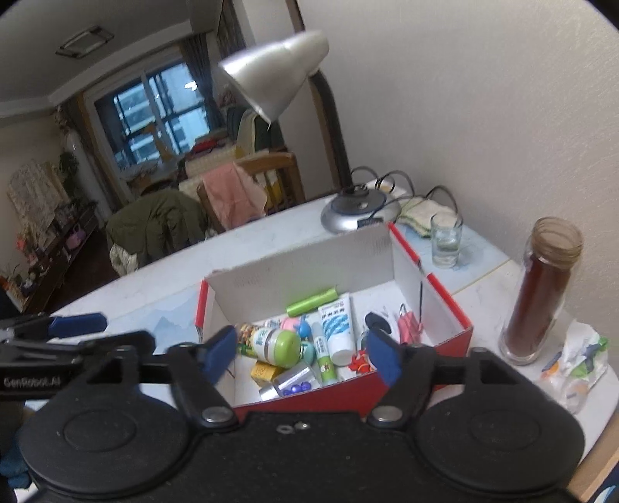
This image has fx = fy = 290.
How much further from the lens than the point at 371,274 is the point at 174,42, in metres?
2.701
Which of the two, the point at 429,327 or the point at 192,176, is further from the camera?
point at 192,176
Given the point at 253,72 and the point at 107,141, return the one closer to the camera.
point at 253,72
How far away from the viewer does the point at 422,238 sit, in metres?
0.533
